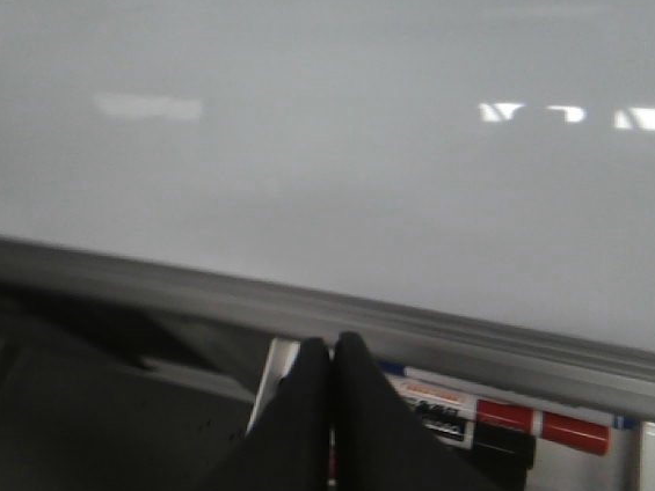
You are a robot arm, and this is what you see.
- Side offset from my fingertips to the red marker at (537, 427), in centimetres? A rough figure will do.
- 11cm right
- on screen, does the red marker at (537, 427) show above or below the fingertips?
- Below
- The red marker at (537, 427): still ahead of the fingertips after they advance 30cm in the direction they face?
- No
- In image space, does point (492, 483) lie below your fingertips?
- Yes
